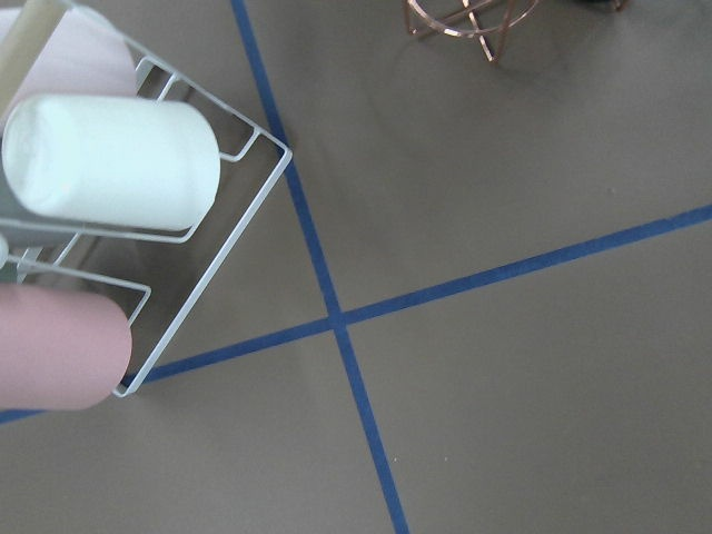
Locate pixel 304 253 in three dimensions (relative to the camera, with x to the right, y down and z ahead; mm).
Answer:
(-38, -12, 375)

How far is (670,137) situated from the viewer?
0.339 m

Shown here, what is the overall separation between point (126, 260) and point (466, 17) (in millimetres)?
305

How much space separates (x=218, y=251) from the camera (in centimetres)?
38.2

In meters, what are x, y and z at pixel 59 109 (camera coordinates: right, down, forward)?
(-0.134, -0.073, 0.233)

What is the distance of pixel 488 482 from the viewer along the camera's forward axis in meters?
0.356

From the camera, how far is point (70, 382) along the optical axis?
0.960 ft

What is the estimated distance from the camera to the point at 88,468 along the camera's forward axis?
1.312ft

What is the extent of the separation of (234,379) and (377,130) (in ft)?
0.687

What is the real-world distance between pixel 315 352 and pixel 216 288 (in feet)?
0.288

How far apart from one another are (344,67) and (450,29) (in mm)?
77

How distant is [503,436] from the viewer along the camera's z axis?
355mm

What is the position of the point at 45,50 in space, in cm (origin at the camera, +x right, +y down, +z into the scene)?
(-15.9, -11.2, 26.3)

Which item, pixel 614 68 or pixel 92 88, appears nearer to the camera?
pixel 92 88

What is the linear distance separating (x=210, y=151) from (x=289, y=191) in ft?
0.324

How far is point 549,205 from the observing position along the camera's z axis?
0.351 m

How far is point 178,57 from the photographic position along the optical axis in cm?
38.9

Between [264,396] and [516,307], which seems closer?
[516,307]

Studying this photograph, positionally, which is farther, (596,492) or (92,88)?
(596,492)

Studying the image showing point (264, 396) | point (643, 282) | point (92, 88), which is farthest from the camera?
point (264, 396)

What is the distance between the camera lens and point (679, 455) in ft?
1.110

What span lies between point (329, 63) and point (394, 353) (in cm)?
21.2

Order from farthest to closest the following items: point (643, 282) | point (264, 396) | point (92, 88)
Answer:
point (264, 396) → point (643, 282) → point (92, 88)
